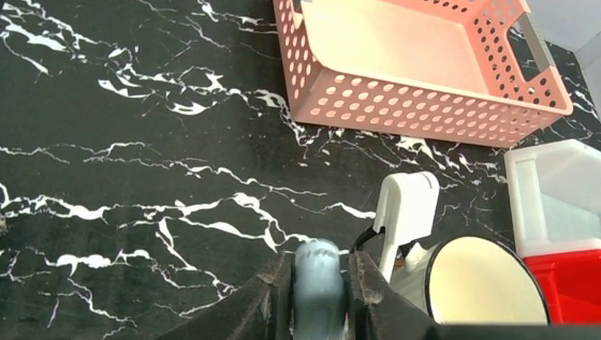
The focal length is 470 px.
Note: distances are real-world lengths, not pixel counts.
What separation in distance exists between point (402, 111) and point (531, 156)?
0.150 m

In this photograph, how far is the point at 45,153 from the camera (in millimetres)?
320

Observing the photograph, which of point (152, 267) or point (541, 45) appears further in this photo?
point (541, 45)

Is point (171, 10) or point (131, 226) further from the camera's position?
point (171, 10)

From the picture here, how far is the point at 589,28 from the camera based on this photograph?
679 mm

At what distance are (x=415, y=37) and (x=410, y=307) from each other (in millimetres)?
502

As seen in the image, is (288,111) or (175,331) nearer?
(175,331)

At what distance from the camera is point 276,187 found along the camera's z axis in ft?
1.231

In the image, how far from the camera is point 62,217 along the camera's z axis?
0.996 ft

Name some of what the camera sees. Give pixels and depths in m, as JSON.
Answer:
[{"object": "pale blue toothbrush", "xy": [316, 315], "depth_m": 0.129}]

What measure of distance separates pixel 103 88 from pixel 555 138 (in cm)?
51.4

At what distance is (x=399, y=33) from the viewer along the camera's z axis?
1.766 ft

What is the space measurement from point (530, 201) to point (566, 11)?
384 millimetres

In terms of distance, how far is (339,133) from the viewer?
0.430 meters

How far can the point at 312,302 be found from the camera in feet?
0.422

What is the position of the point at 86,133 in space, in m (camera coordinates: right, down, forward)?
(-0.147, -0.024, 0.339)

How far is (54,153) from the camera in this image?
0.322 meters

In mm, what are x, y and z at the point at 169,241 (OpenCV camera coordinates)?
(-88, 49, 321)
